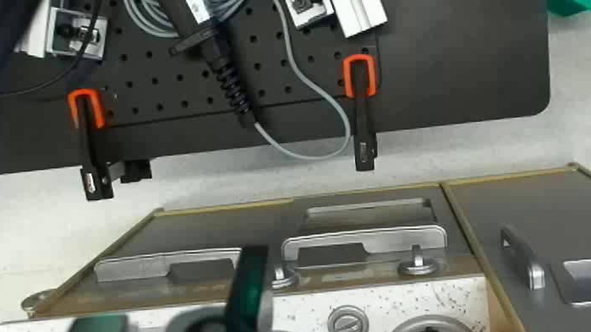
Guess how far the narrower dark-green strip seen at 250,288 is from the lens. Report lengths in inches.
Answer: 5.3
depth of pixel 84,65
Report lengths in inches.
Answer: 31.8
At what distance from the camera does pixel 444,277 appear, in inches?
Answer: 30.5
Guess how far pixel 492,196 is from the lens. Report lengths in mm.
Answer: 1126
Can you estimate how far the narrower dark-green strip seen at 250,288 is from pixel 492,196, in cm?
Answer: 106.0
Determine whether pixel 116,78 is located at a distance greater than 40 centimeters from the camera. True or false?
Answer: True.
